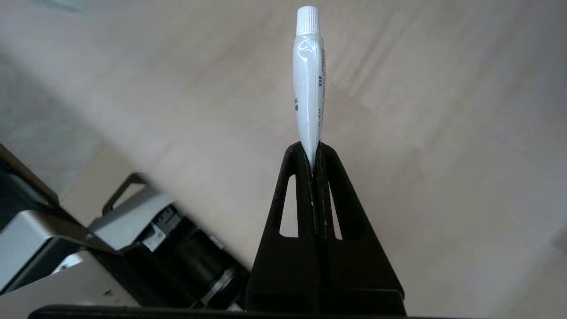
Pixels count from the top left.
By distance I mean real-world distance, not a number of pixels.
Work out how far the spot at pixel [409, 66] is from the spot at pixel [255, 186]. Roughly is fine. About 12 cm.
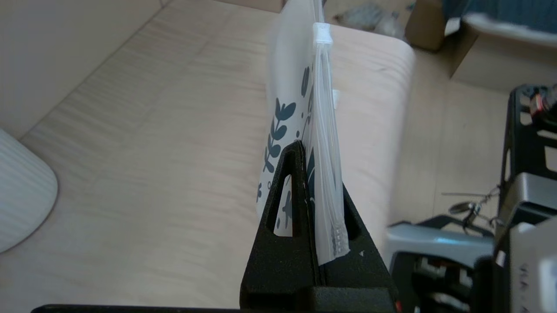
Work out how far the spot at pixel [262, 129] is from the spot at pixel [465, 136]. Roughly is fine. About 121 cm.
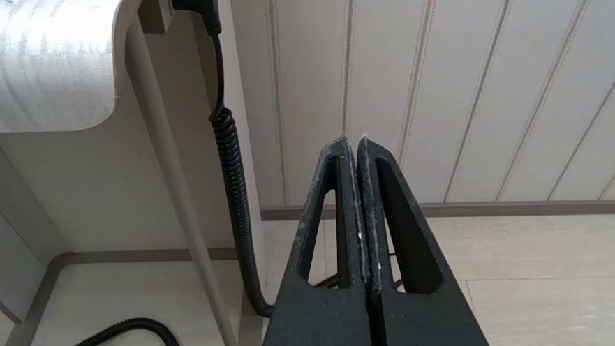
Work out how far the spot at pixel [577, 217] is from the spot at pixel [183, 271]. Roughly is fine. About 105 cm.
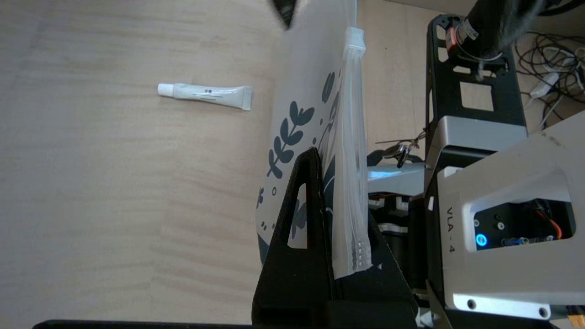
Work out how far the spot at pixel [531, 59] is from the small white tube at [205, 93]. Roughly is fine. About 168 cm.
